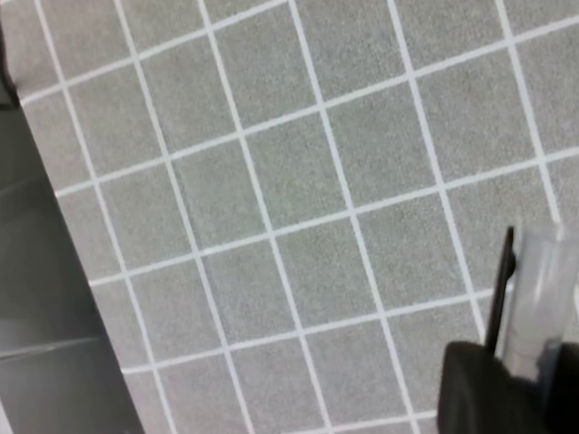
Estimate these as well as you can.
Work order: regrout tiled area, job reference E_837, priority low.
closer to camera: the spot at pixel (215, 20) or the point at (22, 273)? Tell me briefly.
The spot at pixel (215, 20) is in front.
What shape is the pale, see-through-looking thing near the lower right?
It looks like a cylinder.
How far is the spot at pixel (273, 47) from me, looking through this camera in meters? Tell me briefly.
Close to 0.265 m.
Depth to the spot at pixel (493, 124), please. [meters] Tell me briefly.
0.247 m or so.
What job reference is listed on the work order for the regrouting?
The job reference is E_837.
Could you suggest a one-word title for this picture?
Grid
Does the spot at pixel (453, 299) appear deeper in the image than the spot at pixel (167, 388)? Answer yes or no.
no
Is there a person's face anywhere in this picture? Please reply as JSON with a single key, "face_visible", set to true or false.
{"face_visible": false}
